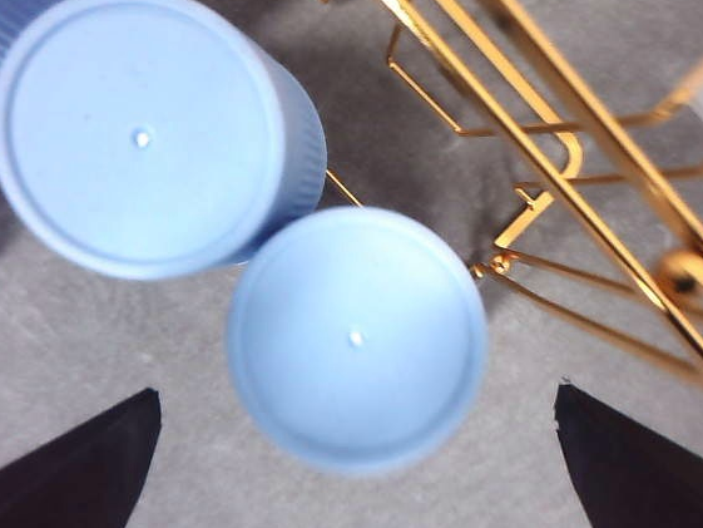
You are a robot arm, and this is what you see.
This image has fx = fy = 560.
**The spot at pixel (x=463, y=391) is how far from the camera? Use centimetres. Number only.**
12.2

**The spot at pixel (x=38, y=126) is how far from the camera? Use centimetres. Number only.**
11.1

**The spot at pixel (x=325, y=232) is how far from the camera? Use centimetres. Number only.**
12.2

**The spot at pixel (x=649, y=186) is how far from the camera? Use centimetres. Number only.**
15.9

**The spot at pixel (x=417, y=147) is how far from the camera? Use centimetres. Number only.**
26.1

